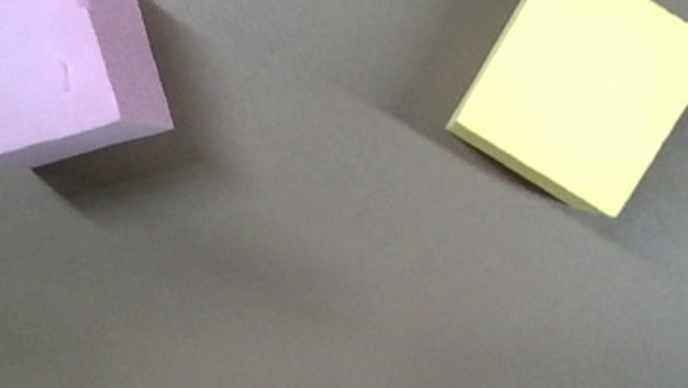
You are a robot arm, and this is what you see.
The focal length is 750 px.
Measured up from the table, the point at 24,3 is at 59 millimetres.
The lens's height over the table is 296 millimetres.
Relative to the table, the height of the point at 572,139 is 60 millimetres.
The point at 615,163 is 59 millimetres above the table.
